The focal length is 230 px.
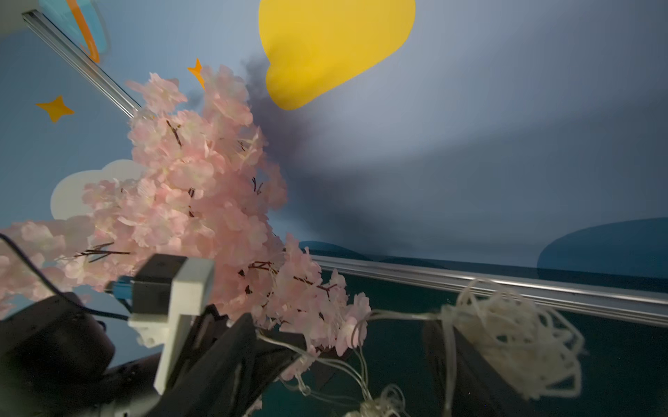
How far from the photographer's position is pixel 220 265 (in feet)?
0.995

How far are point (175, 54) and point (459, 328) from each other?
21.95 inches

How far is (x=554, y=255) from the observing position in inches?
14.54

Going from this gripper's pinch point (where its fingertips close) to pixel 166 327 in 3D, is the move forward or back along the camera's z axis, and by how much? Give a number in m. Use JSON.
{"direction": "forward", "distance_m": 0.086}

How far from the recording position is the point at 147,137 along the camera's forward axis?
0.899ft

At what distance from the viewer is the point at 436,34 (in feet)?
0.785

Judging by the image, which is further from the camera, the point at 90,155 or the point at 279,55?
the point at 90,155

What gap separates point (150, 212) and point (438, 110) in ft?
1.183

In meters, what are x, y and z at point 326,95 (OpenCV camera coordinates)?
(-0.009, -0.141, 0.342)

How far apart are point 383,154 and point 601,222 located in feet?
0.961

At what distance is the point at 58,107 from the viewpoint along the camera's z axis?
1.911 ft

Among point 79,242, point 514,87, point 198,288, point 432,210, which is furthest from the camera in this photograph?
point 432,210

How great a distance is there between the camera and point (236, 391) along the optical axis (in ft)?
0.310

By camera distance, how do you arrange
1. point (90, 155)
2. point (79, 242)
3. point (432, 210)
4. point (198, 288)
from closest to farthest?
point (198, 288), point (79, 242), point (432, 210), point (90, 155)

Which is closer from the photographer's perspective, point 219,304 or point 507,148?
point 507,148

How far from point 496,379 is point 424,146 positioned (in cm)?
30.3

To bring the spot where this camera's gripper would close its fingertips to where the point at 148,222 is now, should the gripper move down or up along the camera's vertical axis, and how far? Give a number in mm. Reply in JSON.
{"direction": "up", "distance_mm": 27}

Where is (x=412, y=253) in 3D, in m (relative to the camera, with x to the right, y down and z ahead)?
(0.182, 0.117, 0.537)

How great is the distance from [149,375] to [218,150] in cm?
21.3

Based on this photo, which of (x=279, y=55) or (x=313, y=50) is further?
(x=279, y=55)

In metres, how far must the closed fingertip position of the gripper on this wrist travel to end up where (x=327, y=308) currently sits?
0.214

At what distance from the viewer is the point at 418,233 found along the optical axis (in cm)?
47.8

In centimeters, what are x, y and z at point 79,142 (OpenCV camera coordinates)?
(-66.0, -13.6, 60.5)

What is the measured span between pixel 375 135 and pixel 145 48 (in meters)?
0.478

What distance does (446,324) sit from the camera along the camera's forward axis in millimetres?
89

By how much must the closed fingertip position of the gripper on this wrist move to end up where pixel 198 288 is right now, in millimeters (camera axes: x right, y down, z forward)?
(-105, 11, 78)

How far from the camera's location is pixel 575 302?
14.34 inches
